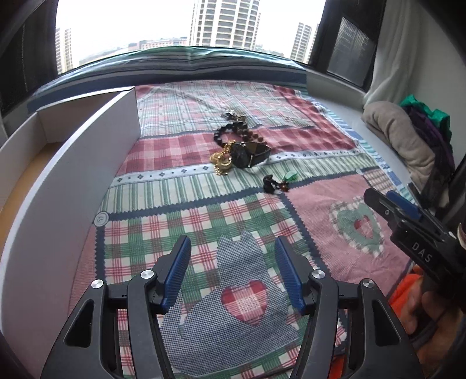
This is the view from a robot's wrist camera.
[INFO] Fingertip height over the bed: 6.1 centimetres.
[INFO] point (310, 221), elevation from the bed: 0.0 centimetres.
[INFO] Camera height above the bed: 18.2 centimetres.
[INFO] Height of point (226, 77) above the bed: 2.7 centimetres.
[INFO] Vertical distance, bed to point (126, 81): 4.3 centimetres.
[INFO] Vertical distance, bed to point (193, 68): 6.0 centimetres.
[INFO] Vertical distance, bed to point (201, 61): 8.6 centimetres.
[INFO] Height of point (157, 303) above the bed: 10.0 centimetres.
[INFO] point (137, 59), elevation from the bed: 11.2 centimetres.
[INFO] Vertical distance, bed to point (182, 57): 10.2 centimetres.
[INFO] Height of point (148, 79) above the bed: 3.6 centimetres.
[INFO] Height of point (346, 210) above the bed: 0.0 centimetres.
